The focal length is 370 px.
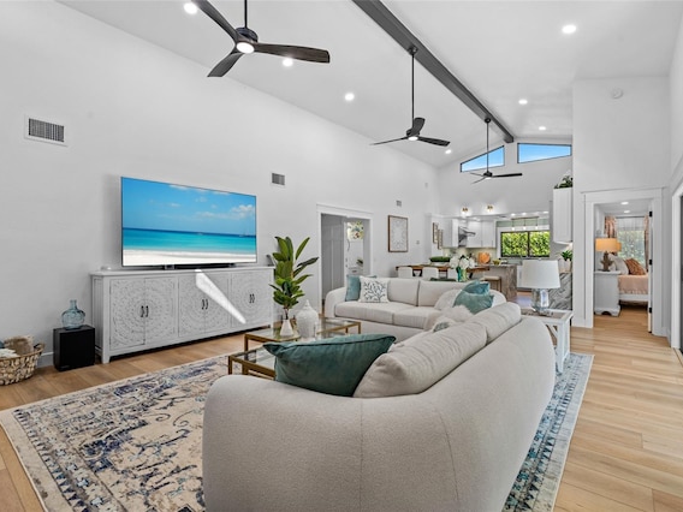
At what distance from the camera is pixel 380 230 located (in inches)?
342

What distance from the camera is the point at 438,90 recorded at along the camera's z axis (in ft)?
21.4

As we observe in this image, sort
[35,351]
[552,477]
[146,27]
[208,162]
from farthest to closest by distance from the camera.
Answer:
[208,162] > [146,27] > [35,351] > [552,477]

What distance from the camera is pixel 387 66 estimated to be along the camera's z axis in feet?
18.7

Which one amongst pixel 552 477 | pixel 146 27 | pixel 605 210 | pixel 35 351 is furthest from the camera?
pixel 605 210

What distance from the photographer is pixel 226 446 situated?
132 centimetres

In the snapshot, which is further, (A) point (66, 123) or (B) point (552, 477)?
(A) point (66, 123)

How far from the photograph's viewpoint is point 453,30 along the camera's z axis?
4.66 meters

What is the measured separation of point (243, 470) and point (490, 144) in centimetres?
1045

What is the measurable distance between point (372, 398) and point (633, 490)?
5.11 feet

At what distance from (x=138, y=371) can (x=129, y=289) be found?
0.94 meters

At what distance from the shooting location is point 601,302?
6588 millimetres

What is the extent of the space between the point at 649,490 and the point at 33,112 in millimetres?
5612

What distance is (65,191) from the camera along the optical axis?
4.05 metres

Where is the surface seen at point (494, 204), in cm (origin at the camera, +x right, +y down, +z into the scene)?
(420, -140, 1010)

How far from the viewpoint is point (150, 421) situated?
2.55 m

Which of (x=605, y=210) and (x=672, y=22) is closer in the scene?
(x=672, y=22)

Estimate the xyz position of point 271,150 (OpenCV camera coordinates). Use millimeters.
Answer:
(-1149, -1729, 6206)

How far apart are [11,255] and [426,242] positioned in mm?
8705

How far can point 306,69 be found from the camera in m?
5.62

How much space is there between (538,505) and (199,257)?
4.49 metres

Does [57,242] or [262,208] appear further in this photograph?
[262,208]

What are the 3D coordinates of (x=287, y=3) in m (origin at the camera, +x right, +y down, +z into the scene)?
(-0.60, -2.84, 4.24)
